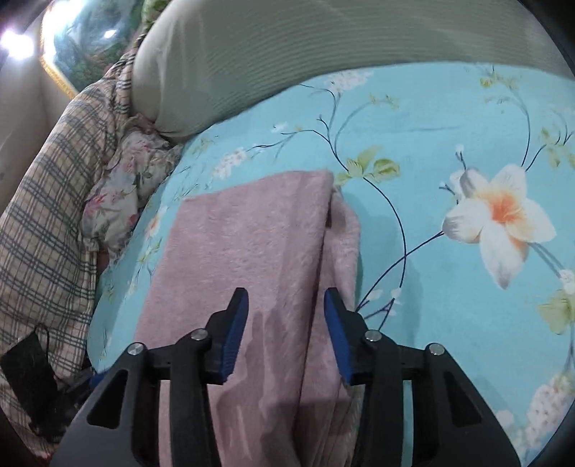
> How far off is the garment seen at 244,252 from whoever took this picture? Round it.
approx. 0.17 meters
> Is it the point at 107,160 or the point at 218,355 that's closer to the camera?
the point at 218,355
> Is it more than 0.33 meters from the camera to the point at 113,228?
yes
> distance camera the point at 206,345
Round it.
approx. 0.07 meters
